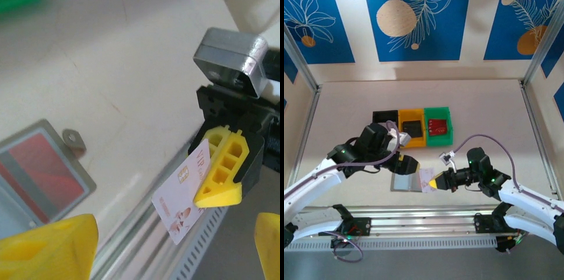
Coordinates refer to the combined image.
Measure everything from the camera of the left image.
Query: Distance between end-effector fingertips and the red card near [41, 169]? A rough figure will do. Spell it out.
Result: eight inches
